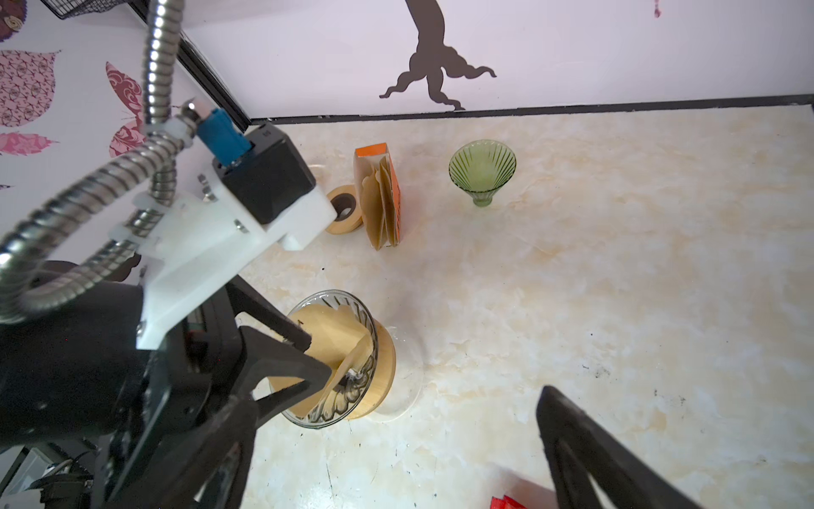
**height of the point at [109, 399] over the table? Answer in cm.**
Around 33.2 centimetres

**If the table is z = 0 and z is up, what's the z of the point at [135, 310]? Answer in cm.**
Around 33.7 centimetres

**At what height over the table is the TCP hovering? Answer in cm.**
Around 31.7 centimetres

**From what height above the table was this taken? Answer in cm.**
Around 41.9 centimetres

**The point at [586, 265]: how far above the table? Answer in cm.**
Around 0.0 centimetres

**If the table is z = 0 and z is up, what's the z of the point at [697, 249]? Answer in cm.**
Around 0.0 centimetres

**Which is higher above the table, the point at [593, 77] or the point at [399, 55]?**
The point at [399, 55]

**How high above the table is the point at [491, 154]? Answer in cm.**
Around 7.0 centimetres

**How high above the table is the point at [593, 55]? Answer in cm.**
Around 6.1 centimetres

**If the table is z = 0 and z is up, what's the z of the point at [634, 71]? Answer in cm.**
Around 3.1 centimetres

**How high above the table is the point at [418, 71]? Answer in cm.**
Around 6.6 centimetres

